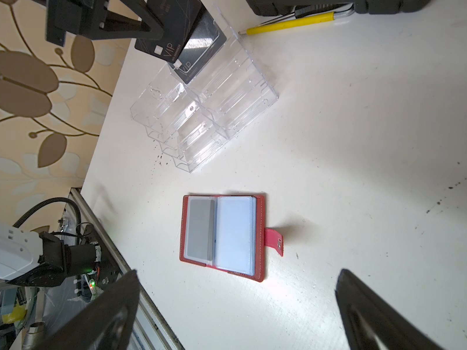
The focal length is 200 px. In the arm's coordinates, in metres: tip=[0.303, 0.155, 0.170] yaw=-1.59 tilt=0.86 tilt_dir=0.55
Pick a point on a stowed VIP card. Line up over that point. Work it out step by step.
Stowed VIP card: pixel (202, 45)
Where the gripper would land: (308, 247)
Gap right in the picture ≈ -0.100 m
Gap up in the picture ≈ 0.240 m
Picture right, in the arm's axes = (cos(yaw), sin(yaw)) = (cos(-1.59), sin(-1.59)) = (-0.019, -1.000)
Picture up, in the arm's axes = (-sin(yaw), cos(yaw)) = (1.000, -0.019)
Move = gap right × picture right + gap up × picture up = -0.100 × (-0.019, -1.000) + 0.240 × (1.000, -0.019) = (0.242, 0.095) m
Goal = tip + move = (0.303, 0.155) + (0.242, 0.095) = (0.545, 0.250) m
Length of the move = √(0.242² + 0.095²) = 0.260 m
Lined up already (within 0.02 m)? 0.260 ≥ 0.02, so no
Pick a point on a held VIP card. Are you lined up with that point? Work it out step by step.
Held VIP card: pixel (174, 27)
Where the gripper would land: (308, 247)
Gap right in the picture ≈ -0.119 m
Gap up in the picture ≈ 0.251 m
Picture right, in the arm's axes = (cos(yaw), sin(yaw)) = (cos(-1.59), sin(-1.59)) = (-0.019, -1.000)
Picture up, in the arm's axes = (-sin(yaw), cos(yaw)) = (1.000, -0.019)
Move = gap right × picture right + gap up × picture up = -0.119 × (-0.019, -1.000) + 0.251 × (1.000, -0.019) = (0.253, 0.114) m
Goal = tip + move = (0.303, 0.155) + (0.253, 0.114) = (0.556, 0.269) m
Length of the move = √(0.253² + 0.114²) = 0.277 m
Lined up (within 0.02 m)? 0.277 ≥ 0.02, so no
